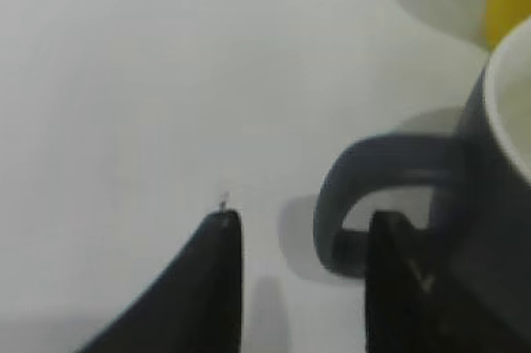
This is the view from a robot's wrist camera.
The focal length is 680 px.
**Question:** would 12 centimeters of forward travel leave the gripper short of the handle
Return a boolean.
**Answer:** false

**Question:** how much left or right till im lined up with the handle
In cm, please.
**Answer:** 2.2 centimeters right

